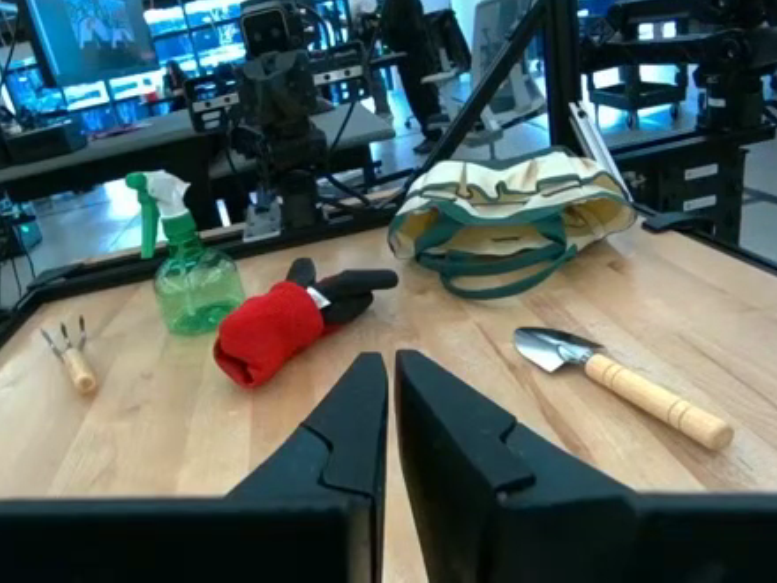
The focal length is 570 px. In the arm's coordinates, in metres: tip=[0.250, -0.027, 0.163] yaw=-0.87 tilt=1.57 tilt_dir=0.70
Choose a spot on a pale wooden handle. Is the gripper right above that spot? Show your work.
Pale wooden handle: pixel (703, 426)
Where the gripper would land: below the picture
Error right in the picture: about 0.157 m
Error up in the picture: about 0.157 m
Picture right, in the arm's axes = (cos(yaw), sin(yaw)) = (cos(-0.87), sin(-0.87)) = (0.645, -0.764)
Picture up, in the arm's axes = (-sin(yaw), cos(yaw)) = (0.764, 0.645)
Move = error right * picture right + error up * picture up = 0.157 * (0.645, -0.764) + 0.157 * (0.764, 0.645) = (0.221, -0.019) m
Target = tip + move = (0.250, -0.027) + (0.221, -0.019) = (0.471, -0.046) m
Distance to move = sqrt(0.221^2 + (-0.019)^2) = 0.222 m
Lined up (within 0.02 m)? 0.222 >= 0.02, so no
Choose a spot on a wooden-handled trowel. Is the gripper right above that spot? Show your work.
Wooden-handled trowel: pixel (550, 347)
Where the gripper would land: below the picture
Error right in the picture: about 0.117 m
Error up in the picture: about 0.273 m
Picture right, in the arm's axes = (cos(yaw), sin(yaw)) = (cos(-0.87), sin(-0.87)) = (0.645, -0.764)
Picture up, in the arm's axes = (-sin(yaw), cos(yaw)) = (0.764, 0.645)
Move = error right * picture right + error up * picture up = 0.117 * (0.645, -0.764) + 0.273 * (0.764, 0.645) = (0.284, 0.087) m
Target = tip + move = (0.250, -0.027) + (0.284, 0.087) = (0.534, 0.060) m
Distance to move = sqrt(0.284^2 + 0.087^2) = 0.297 m
Lined up (within 0.02 m)? 0.297 >= 0.02, so no
